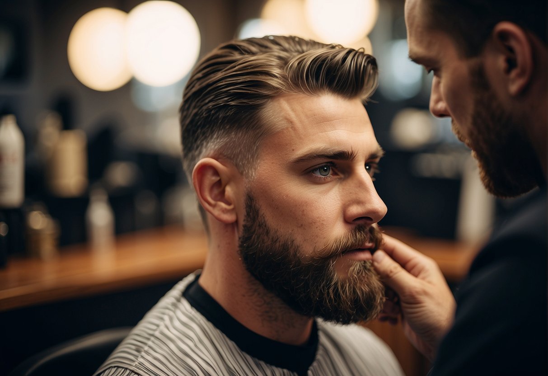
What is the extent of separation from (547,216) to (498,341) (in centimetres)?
22

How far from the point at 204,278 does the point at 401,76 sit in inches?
239

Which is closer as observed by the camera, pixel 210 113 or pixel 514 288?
pixel 514 288

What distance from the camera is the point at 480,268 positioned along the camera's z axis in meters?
0.87

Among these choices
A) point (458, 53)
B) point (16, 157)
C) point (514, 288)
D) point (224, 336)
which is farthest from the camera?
point (16, 157)

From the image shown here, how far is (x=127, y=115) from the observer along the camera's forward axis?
669 centimetres

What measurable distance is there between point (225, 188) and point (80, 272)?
4.99 ft

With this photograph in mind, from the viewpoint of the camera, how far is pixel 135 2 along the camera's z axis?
6.13 m

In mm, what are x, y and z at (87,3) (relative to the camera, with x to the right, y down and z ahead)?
(-2161, -2132, 5719)

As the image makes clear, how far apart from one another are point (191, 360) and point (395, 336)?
2.29m

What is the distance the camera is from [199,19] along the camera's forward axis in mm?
7082

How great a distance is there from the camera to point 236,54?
142 cm

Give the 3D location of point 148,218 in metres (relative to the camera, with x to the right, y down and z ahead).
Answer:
(-0.97, 0.23, 3.81)

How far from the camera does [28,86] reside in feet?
15.0

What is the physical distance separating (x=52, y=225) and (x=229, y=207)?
1.78 m

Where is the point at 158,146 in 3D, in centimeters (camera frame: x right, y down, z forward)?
(-137, -49, 584)

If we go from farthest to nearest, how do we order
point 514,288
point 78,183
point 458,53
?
point 78,183, point 458,53, point 514,288

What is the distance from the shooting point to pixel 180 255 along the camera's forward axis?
3107 mm

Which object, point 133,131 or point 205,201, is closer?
point 205,201

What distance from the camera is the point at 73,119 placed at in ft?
10.5

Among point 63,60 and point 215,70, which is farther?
point 63,60

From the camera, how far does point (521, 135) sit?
941 mm

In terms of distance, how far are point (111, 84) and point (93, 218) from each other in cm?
328
